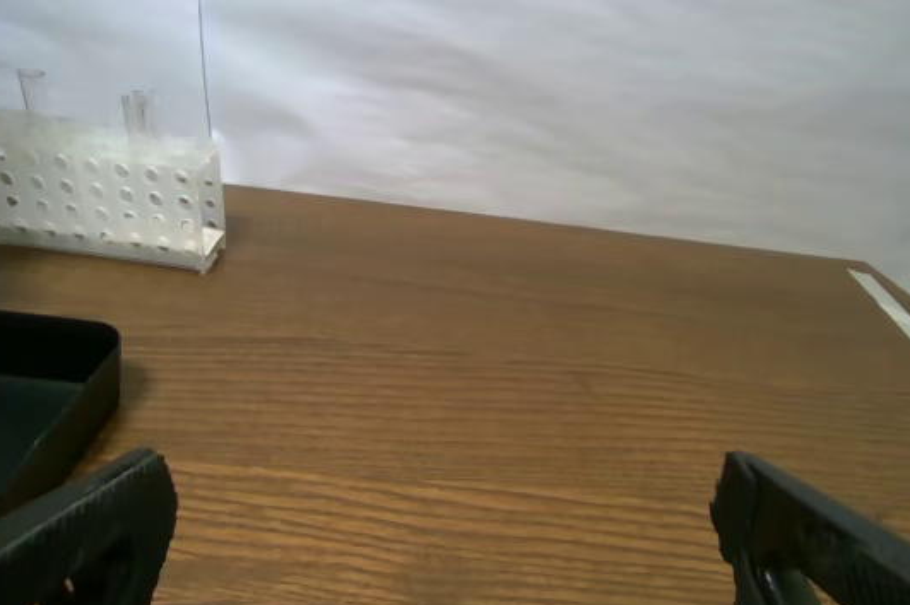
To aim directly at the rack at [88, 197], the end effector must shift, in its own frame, down.
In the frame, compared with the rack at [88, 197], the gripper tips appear lower.
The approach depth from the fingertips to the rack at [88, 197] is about 13 inches.
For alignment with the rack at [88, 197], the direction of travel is left.
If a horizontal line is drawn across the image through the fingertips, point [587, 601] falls below it.
